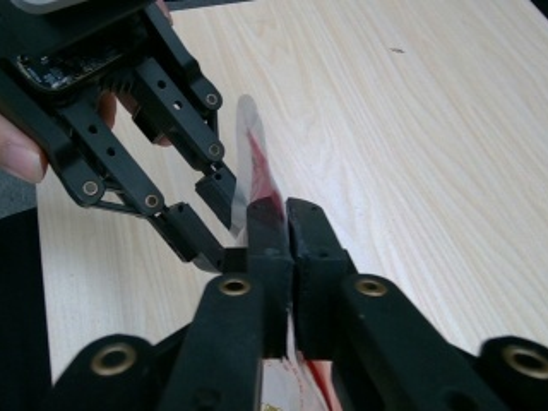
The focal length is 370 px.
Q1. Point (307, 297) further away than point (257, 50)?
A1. No.

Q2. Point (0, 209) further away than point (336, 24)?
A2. Yes.

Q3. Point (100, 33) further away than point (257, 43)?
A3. No.

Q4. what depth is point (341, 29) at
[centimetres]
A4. Approximately 42.2 cm.

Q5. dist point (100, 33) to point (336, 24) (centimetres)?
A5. Approximately 35.1 cm.

